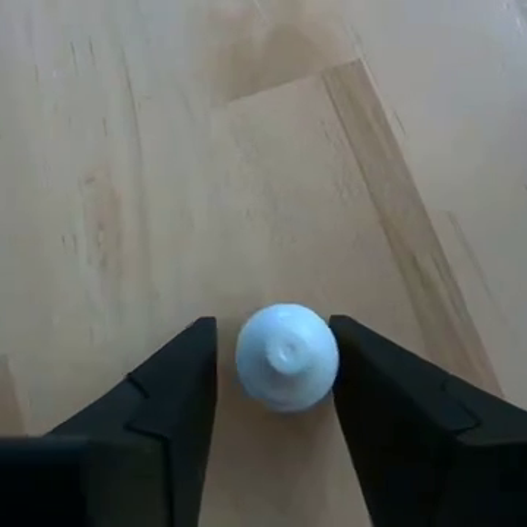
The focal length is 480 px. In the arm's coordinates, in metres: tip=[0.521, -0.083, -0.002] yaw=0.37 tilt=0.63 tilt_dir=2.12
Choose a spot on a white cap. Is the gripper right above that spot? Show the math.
White cap: at (287, 356)
Where the gripper would land: (283, 343)
Error right in the image ~ 0.003 m
Error up in the image ~ -0.004 m
Image right, in the arm's axes = (cos(yaw), sin(yaw)) = (cos(0.37), sin(0.37)) = (0.932, 0.362)
Image up, in the arm's axes = (-sin(yaw), cos(yaw)) = (-0.362, 0.932)
Move = error right * image right + error up * image up = 0.003 * (0.932, 0.362) + (-0.004) * (-0.362, 0.932) = (0.004, -0.003) m
New position = tip + move = (0.521, -0.083) + (0.004, -0.003) = (0.525, -0.086) m
Distance to move = sqrt(0.004**2 + (-0.003)**2) = 0.005 m
Lined up (within 0.02 m)? 0.005 < 0.02, so yes
